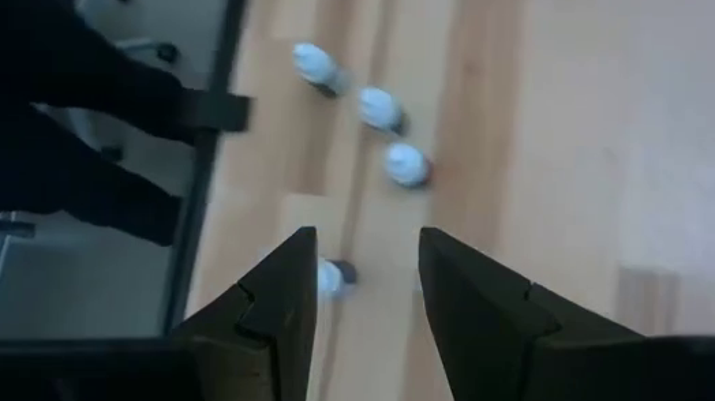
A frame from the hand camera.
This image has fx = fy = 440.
Looking at the fingertips, which is closer: the white cap @ (404,158) or the tiny white-capped bottle @ (317,67)? Answer: The white cap.
